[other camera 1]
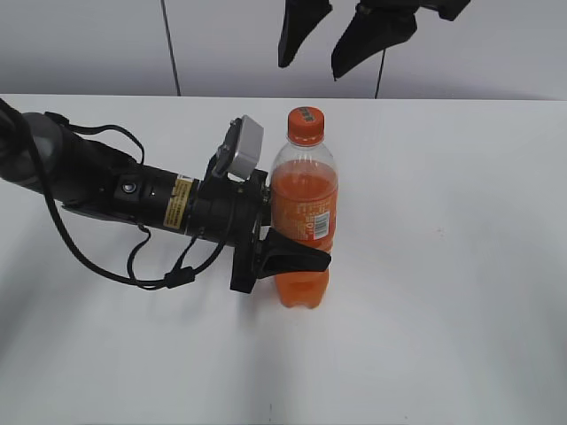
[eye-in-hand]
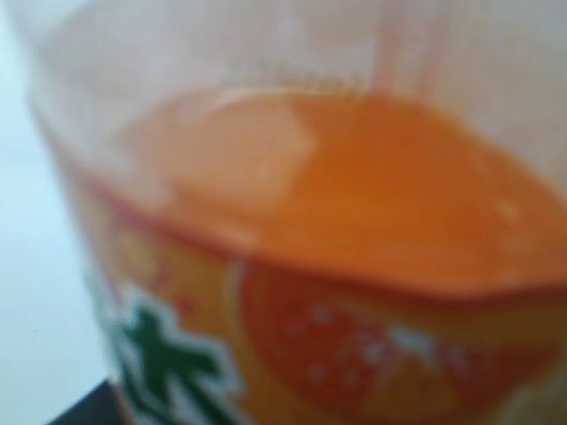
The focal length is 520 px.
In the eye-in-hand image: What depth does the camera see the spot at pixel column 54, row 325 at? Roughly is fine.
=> 213 mm
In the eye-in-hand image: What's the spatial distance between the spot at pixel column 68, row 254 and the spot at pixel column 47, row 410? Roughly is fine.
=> 80 mm
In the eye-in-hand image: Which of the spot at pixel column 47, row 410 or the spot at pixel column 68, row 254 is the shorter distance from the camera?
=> the spot at pixel column 47, row 410
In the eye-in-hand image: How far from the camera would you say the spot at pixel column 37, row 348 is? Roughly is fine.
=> 205 mm
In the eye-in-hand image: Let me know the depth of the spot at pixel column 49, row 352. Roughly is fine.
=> 203 mm
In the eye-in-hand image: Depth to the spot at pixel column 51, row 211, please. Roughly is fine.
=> 268 mm
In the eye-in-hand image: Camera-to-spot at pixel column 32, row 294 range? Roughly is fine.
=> 225 mm
